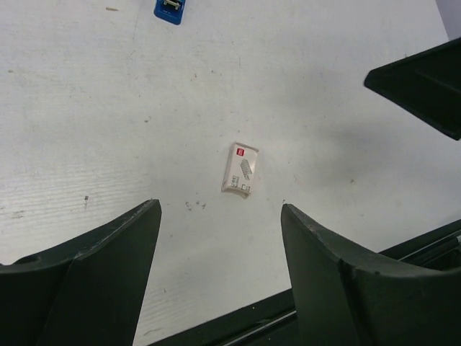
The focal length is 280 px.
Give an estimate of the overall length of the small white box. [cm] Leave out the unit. 5.5
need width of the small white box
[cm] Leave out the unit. 3.2
